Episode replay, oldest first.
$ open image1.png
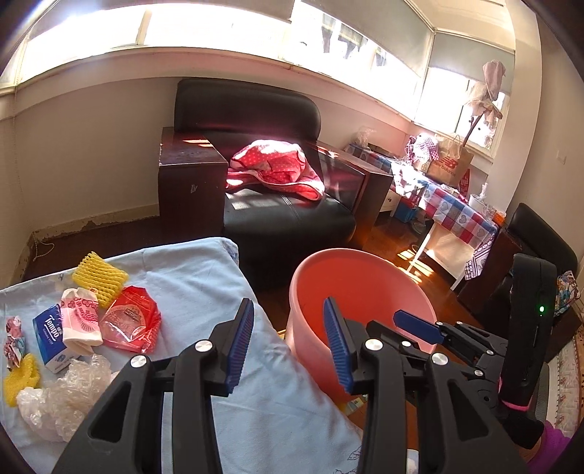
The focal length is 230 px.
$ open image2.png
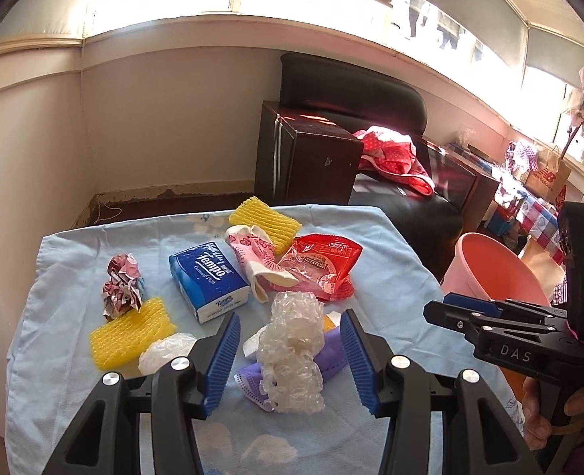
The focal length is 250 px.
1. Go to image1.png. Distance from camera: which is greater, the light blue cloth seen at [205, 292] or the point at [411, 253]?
That's the point at [411, 253].
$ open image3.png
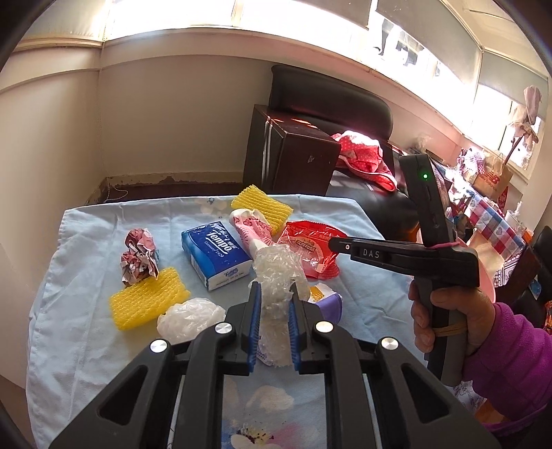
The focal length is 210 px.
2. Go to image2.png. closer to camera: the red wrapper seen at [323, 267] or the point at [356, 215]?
It looks like the red wrapper seen at [323, 267] is nearer.
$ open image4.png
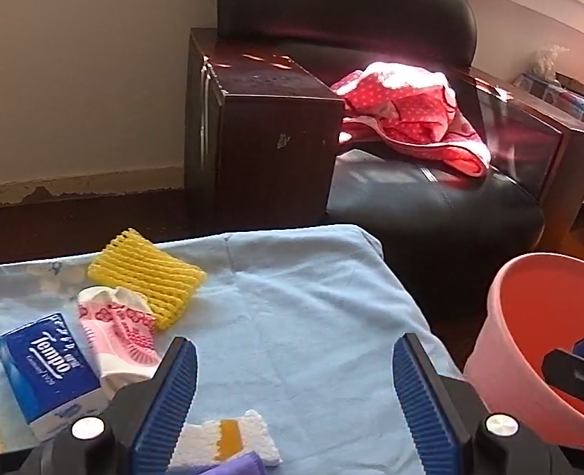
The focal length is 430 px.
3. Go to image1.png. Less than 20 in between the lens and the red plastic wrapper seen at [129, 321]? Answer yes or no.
Yes.
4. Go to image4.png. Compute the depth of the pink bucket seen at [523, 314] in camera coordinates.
It's about 15.5 in away.
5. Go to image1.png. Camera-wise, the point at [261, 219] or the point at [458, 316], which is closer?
I'd say the point at [261, 219].
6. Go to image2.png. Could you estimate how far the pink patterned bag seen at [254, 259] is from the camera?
The camera is 8.6 in from the pink patterned bag seen at [254, 259].
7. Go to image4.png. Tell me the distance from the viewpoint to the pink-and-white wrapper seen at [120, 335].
The depth is 9.7 in.
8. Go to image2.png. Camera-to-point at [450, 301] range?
The point at [450, 301] sits about 7.4 in away.
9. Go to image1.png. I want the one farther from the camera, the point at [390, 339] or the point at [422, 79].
Probably the point at [422, 79].
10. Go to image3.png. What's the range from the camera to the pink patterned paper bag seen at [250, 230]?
Its depth is about 9.4 in.
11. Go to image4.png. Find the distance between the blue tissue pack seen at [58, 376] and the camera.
Roughly 8.5 in from the viewpoint.
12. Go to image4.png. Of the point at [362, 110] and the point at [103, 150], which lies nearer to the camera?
Closer: the point at [362, 110]
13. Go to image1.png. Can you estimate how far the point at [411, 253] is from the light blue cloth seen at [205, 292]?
62.2 in
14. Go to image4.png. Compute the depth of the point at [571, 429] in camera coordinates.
The point at [571, 429] sits about 8.5 in away.
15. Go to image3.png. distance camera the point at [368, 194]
The depth is 30.8 in.
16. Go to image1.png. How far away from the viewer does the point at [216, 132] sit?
34.9 in from the camera.
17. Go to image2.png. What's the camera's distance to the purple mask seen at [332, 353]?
6.8 in or so.
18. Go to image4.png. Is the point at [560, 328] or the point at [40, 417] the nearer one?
The closer one is the point at [40, 417].
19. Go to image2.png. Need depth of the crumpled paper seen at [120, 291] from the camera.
Its depth is about 7.3 in.
